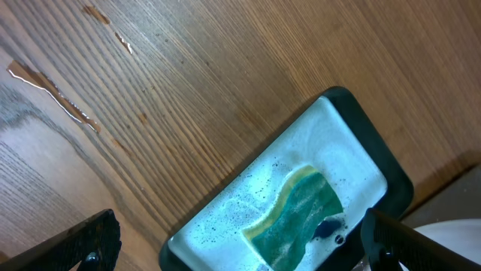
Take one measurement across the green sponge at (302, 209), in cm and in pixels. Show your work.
Actual size ≈ 11.0 cm
Opposite edges: (262, 257), (327, 181)
Size in pixels = √((327 - 262)² + (257 - 181)²) = 100 px
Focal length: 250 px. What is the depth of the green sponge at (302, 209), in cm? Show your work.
Depth = focal length × actual size / size in pixels = 250 × 11.0 / 100 = 27.5 cm
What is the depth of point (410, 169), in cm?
34.6
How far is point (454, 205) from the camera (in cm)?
36.4
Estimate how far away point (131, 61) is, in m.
0.251
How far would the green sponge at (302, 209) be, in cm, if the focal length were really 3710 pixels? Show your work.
Depth = focal length × actual size / size in pixels = 3710 × 11.0 / 100 = 408.1 cm
